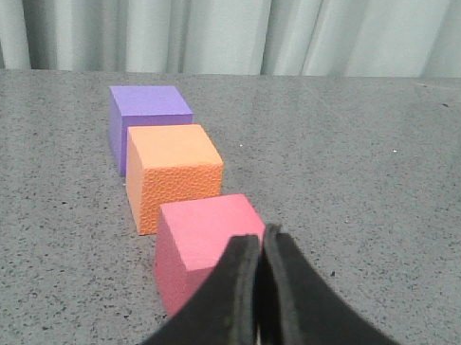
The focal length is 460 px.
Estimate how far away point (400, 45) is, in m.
0.770
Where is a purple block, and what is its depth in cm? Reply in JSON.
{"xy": [137, 106], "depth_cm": 40.0}
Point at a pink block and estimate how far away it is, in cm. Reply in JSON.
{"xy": [195, 229], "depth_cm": 27.4}
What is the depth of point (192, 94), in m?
0.587
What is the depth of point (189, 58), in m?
0.671
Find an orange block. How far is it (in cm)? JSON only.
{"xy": [175, 163], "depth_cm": 33.1}
